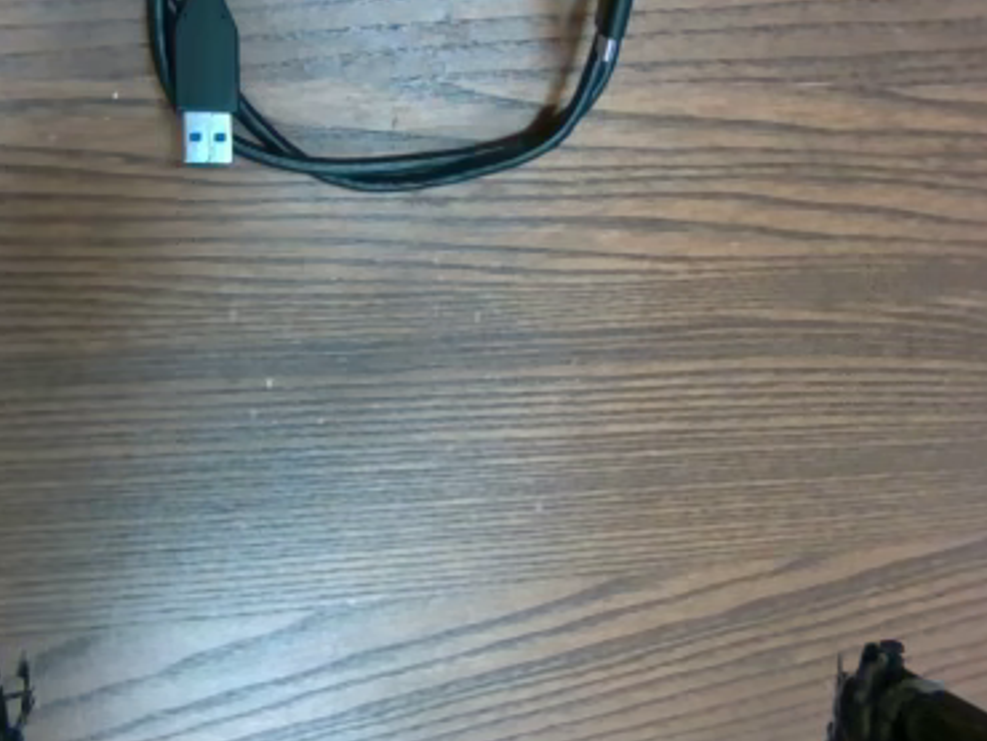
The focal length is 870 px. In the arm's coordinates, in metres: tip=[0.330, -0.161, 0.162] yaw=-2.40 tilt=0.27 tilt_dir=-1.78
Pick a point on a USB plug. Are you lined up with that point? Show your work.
USB plug: pixel (204, 41)
Going straight down, the gripper lands at: (308, 336)
Gap right in the image ≈ -0.025 m
Gap up in the image ≈ 0.080 m
Image right, in the arm's axes = (cos(yaw), sin(yaw)) = (cos(-2.40), sin(-2.40)) = (-0.737, -0.675)
Image up, in the arm's axes = (-sin(yaw), cos(yaw)) = (0.675, -0.737)
Move = gap right × image right + gap up × image up = -0.025 × (-0.737, -0.675) + 0.080 × (0.675, -0.737) = (0.072, -0.042) m
Target = tip + move = (0.330, -0.161) + (0.072, -0.042) = (0.402, -0.203) m
Distance to move = √(0.072² + (-0.042)²) = 0.083 m
Lined up (within 0.02 m)? 0.083 ≥ 0.02, so no
